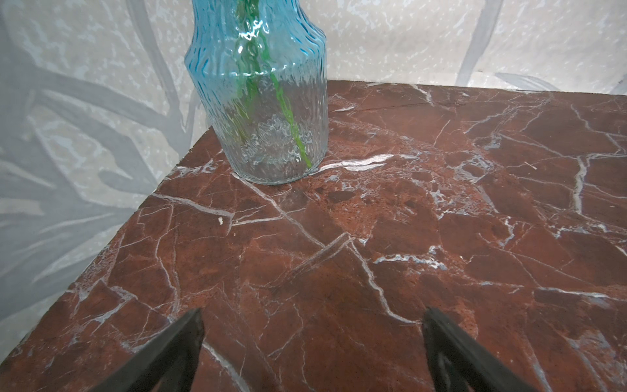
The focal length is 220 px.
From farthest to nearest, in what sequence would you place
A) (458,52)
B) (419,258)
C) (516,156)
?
(458,52), (516,156), (419,258)

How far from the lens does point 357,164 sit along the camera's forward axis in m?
0.251

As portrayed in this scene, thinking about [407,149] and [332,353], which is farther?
[407,149]

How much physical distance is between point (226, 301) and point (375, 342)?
113 mm

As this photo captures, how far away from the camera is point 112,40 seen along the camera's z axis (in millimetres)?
238

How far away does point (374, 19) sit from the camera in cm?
34.1

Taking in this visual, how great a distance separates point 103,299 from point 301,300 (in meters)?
0.163

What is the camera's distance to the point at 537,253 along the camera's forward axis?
6.87 inches

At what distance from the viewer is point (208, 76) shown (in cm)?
16.9

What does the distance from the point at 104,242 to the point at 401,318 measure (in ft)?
1.040

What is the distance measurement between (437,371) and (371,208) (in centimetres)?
13.9

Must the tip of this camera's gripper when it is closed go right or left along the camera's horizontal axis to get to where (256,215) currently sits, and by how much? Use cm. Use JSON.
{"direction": "left", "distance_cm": 5.5}

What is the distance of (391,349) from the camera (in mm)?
144

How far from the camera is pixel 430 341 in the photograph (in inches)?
3.49

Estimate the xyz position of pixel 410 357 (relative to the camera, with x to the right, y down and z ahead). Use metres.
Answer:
(0.063, 0.098, 0.141)

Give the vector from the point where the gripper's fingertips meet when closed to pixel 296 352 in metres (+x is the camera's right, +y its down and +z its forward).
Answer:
(-0.011, 0.049, 0.052)

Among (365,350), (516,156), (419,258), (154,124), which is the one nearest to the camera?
(365,350)

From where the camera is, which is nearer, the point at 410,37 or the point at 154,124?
the point at 154,124

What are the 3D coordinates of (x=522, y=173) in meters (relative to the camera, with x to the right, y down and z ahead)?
(0.215, -0.020, 0.224)

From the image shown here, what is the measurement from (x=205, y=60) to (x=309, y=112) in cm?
9.3

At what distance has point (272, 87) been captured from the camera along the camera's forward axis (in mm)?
180

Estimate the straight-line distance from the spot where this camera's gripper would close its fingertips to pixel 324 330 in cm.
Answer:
7.0

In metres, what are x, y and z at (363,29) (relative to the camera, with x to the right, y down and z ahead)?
(0.083, -0.249, 0.353)

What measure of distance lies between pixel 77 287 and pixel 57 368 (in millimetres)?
56

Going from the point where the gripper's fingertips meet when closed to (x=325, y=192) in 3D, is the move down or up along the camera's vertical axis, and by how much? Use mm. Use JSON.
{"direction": "up", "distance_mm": 53}

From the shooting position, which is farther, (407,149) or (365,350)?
(407,149)

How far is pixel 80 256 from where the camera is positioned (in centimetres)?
23.2
